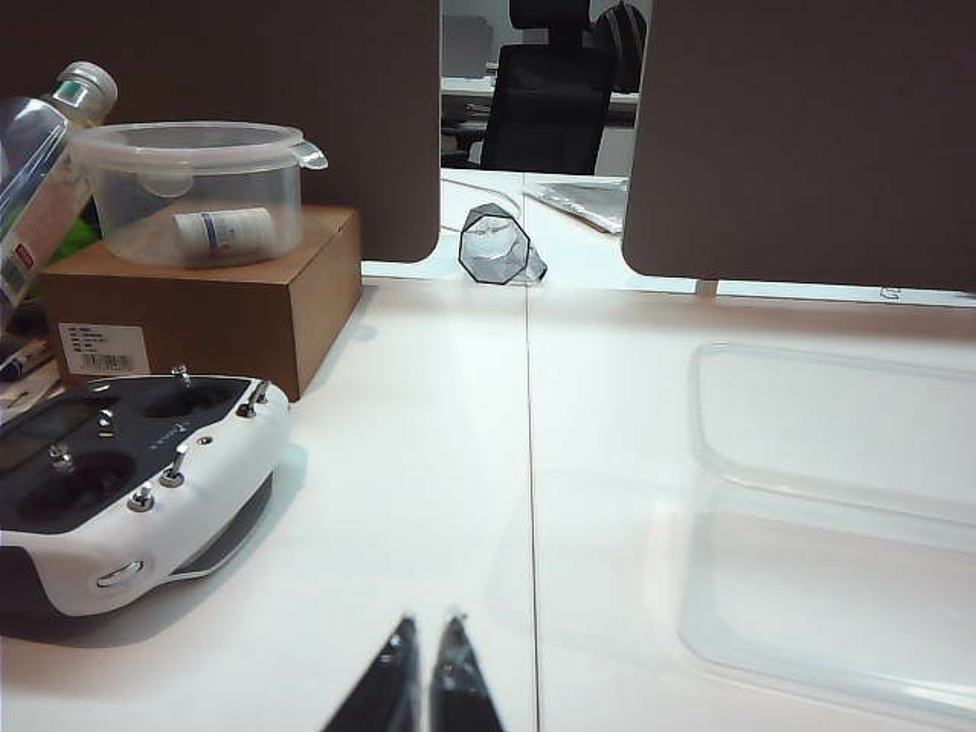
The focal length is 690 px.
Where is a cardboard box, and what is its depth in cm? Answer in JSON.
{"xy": [266, 319], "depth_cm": 47.1}
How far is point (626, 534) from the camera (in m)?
0.39
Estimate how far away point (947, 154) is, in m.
0.67
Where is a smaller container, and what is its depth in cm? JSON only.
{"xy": [191, 194], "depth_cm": 46.1}
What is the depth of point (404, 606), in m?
0.33
